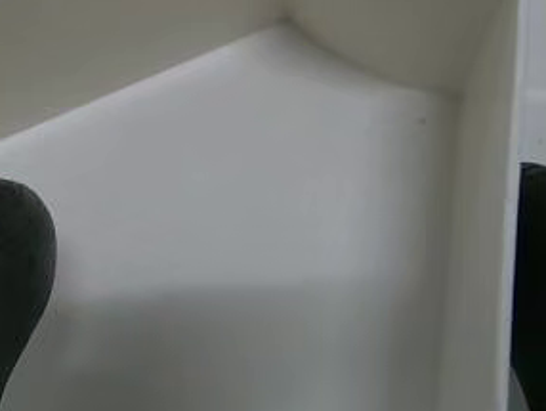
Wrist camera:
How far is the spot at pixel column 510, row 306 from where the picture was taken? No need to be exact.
86 millimeters.
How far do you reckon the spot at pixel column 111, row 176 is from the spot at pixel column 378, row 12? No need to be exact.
47 millimeters.
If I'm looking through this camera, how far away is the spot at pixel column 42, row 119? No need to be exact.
123 millimeters.
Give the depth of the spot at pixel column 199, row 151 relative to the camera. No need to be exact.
120 millimeters.
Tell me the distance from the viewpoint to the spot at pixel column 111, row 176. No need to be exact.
119 millimeters.
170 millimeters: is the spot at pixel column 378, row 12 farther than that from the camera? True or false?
False.
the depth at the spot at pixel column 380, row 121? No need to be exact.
118 millimeters.
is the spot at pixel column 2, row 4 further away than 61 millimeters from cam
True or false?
True.
